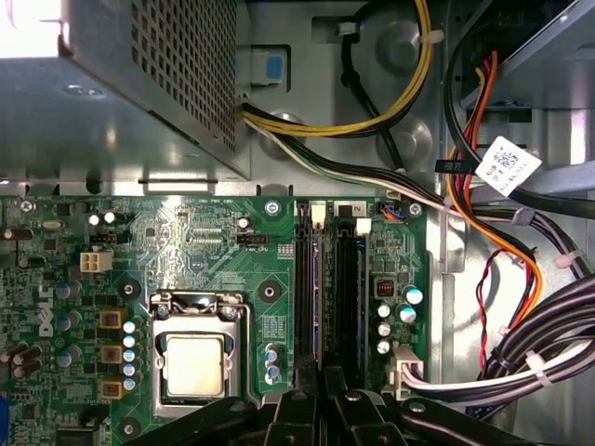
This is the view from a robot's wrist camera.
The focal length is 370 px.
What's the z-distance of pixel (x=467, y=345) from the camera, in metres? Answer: Roughly 0.193 metres from the viewpoint.
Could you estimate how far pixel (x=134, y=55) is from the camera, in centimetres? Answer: Approximately 7.0 centimetres.
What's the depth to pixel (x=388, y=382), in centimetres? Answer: 17.8 centimetres from the camera.
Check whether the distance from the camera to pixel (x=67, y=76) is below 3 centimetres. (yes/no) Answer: No.
